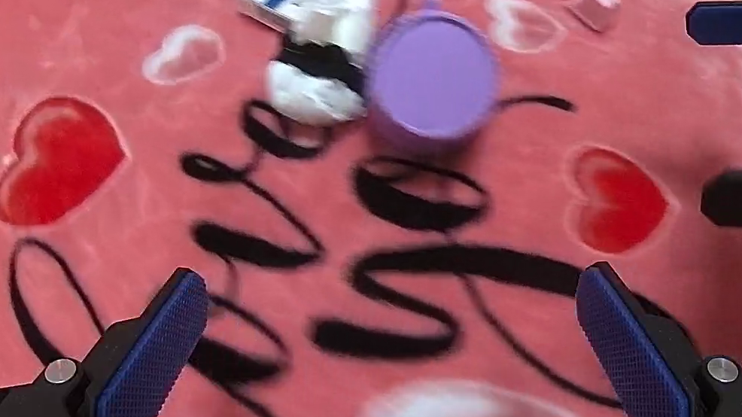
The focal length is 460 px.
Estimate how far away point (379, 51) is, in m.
0.189
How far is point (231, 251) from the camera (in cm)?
19.0
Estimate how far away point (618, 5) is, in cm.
25.4
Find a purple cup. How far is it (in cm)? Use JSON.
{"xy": [432, 69], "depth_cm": 18.8}
